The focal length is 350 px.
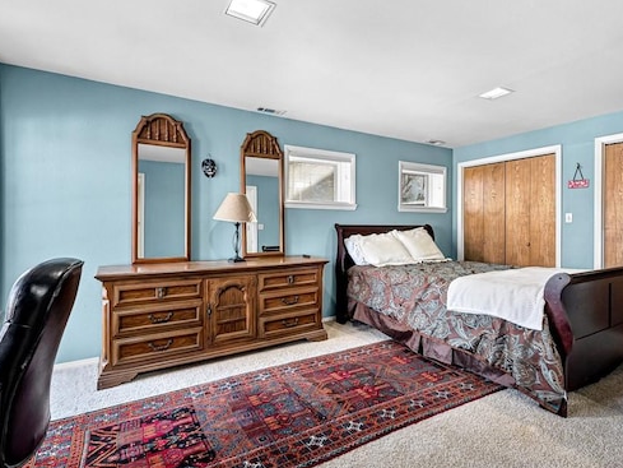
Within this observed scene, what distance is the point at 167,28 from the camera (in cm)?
215

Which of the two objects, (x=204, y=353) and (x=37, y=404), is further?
(x=204, y=353)

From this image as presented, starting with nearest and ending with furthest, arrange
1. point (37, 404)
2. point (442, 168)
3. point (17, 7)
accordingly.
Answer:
point (37, 404)
point (17, 7)
point (442, 168)

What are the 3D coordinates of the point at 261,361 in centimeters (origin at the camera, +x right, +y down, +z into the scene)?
(-42, 107, 298)

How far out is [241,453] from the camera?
1.81 m

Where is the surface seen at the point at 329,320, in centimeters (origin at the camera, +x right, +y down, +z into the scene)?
(21, 103, 420)

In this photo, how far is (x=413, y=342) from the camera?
3.15 m

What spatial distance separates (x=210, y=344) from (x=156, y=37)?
90.2 inches

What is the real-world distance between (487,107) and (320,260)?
7.48 ft

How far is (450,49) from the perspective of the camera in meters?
2.39

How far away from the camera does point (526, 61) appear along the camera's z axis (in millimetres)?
2564

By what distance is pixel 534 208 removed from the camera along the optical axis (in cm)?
439

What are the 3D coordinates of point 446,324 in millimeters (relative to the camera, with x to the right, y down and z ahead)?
(1077, 722, 2840)

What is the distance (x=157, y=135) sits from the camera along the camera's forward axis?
3.16 m

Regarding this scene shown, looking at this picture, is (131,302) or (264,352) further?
(264,352)

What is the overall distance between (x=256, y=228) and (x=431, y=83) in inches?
84.2

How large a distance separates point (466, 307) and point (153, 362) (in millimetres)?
2398

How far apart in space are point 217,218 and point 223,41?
1518mm

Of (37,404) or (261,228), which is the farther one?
(261,228)

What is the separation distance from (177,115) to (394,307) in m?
2.74

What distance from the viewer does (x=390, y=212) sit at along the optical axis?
4.75 meters

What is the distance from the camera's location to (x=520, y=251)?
4.56m

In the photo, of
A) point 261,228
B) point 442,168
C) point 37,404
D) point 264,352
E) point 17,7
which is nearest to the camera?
point 37,404
